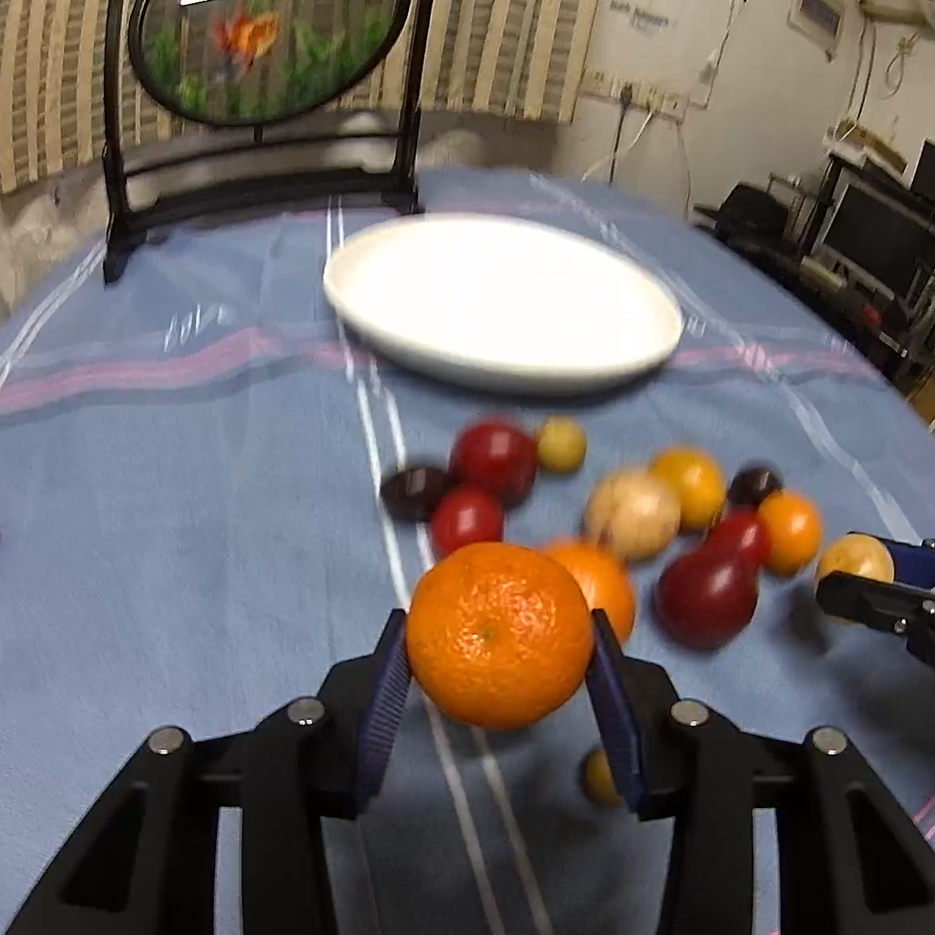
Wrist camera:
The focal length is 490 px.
Does moving the pale round fruit at (634, 510) a short way to the left in the image take it farther from the dark red fruit at (493, 456)? -> no
If I tell someone to run a cable straight from the camera to one object, which needs more cable, the dark red fruit at (493, 456) or the small orange fruit at (497, 638)? -> the dark red fruit
To push the pale round fruit at (634, 510) toward the dark red fruit at (493, 456), which side of the pale round fruit at (634, 510) does my hand go on, right or left, from the camera's view? -> right
Which of the small orange fruit at (497, 638) or the pale round fruit at (634, 510) could a straight wire from the camera reach only using the longer length? -> the pale round fruit
